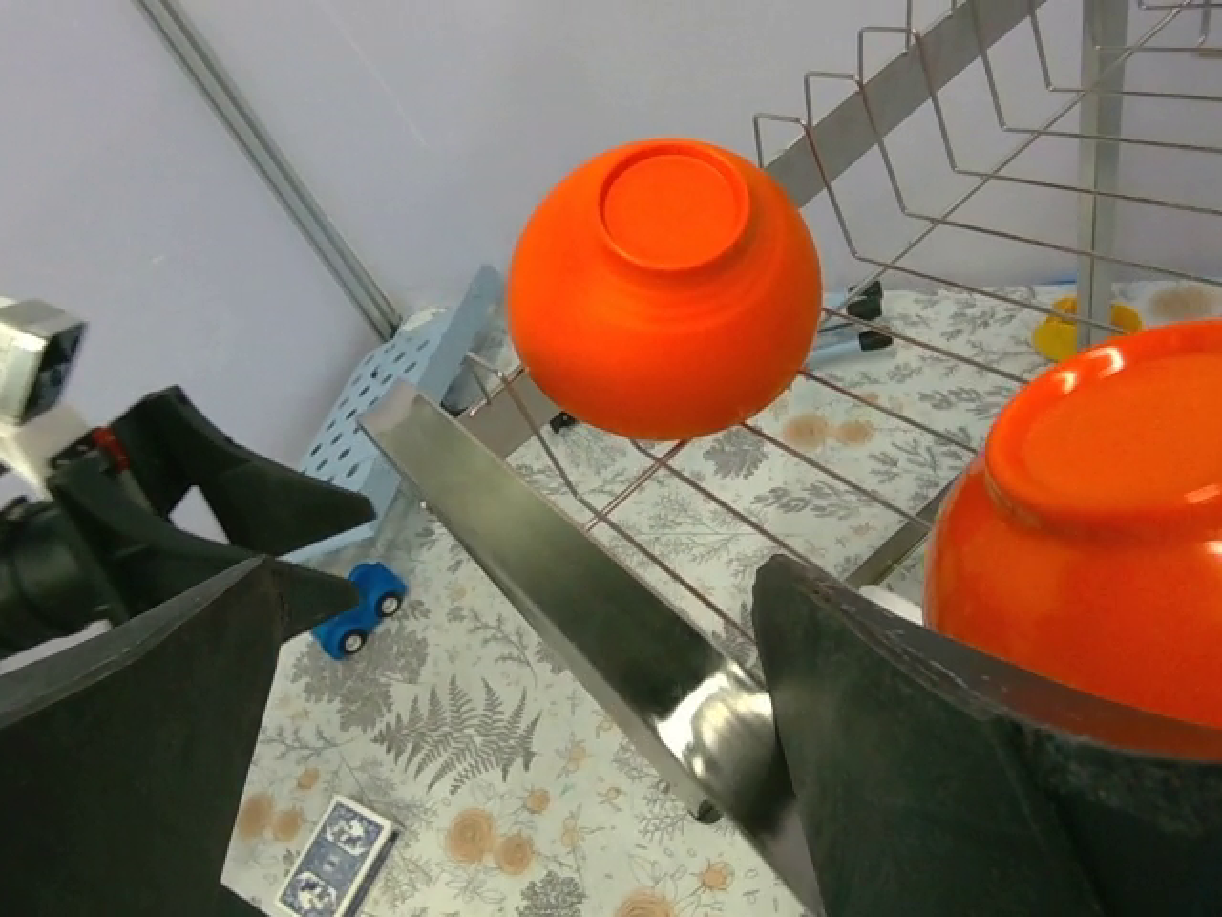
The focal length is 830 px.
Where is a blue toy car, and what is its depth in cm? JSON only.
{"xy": [384, 593], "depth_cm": 77.4}
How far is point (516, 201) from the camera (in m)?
0.901
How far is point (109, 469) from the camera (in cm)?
35.2
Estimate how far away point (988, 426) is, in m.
0.633
